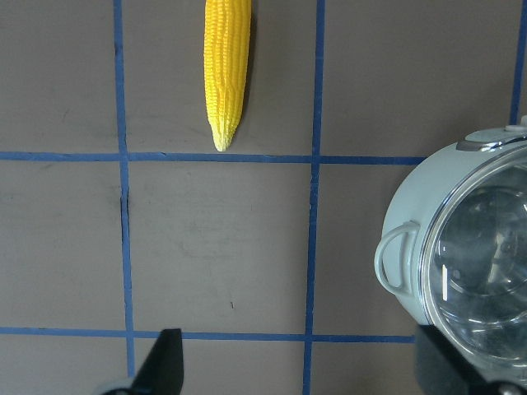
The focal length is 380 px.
In this image, how far are the gripper's fingertips from the corn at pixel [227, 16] (mm)?
356 millimeters
side-to-side offset of the lid at pixel [474, 251] from fingertips
Report lengths in mm.
right: 227 millimeters
Along the gripper's pointing direction, would the lid at pixel [474, 251] lie beyond a 100 millimeters advance? True or false?
true
